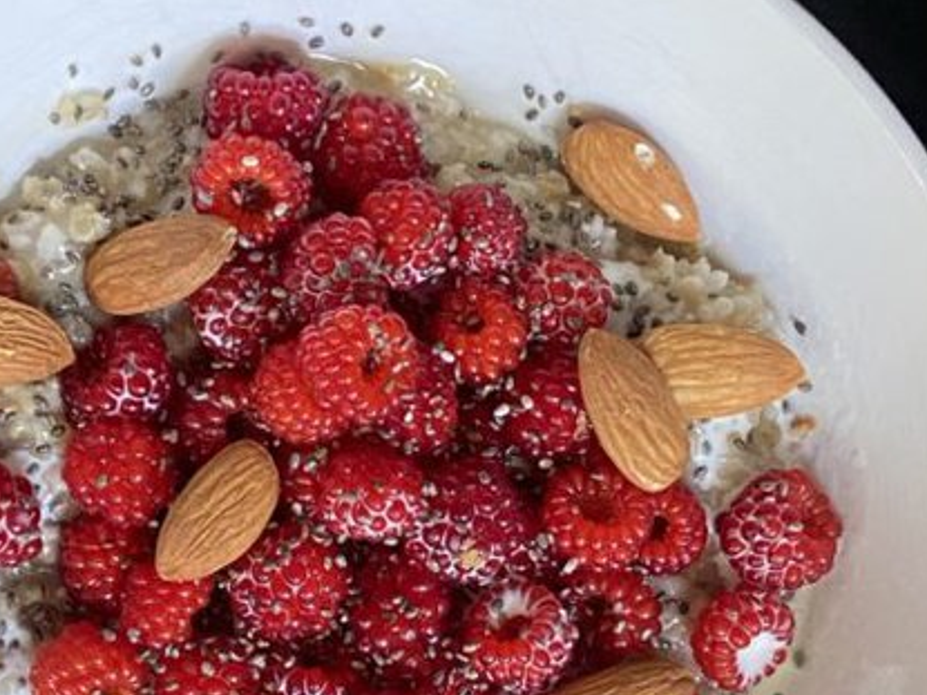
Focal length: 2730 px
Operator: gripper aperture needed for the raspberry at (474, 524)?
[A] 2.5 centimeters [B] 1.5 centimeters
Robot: B
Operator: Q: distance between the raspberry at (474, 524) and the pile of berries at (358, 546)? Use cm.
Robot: 1.5 centimeters
